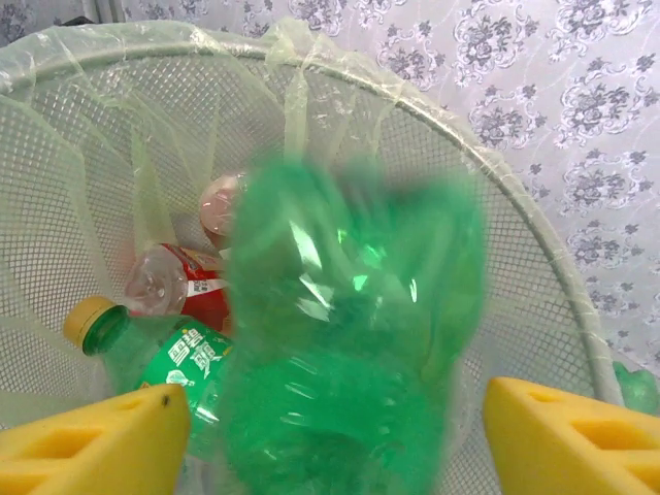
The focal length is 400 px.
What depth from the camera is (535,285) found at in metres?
0.18

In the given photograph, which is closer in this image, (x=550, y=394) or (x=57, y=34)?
(x=550, y=394)

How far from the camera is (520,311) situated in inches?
7.32

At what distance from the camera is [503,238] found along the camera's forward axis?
0.636ft

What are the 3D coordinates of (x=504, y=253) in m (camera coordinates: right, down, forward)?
(0.084, 0.003, 0.194)

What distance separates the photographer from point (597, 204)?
41.9 centimetres

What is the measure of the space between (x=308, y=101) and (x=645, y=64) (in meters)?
0.30

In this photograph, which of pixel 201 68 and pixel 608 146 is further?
pixel 608 146

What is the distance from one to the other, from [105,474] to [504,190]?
18.3cm

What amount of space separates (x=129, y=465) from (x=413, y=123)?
0.18m

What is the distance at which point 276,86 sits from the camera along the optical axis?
19.7 centimetres

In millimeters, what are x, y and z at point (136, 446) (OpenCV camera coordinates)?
(-35, 35, 71)

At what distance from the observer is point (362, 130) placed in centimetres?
21.0

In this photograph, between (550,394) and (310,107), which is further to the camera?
(310,107)

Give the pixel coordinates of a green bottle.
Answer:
(351, 352)

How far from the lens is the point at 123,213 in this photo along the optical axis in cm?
23.2

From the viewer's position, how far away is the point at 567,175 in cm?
41.5

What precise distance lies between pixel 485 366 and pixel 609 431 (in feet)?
0.43
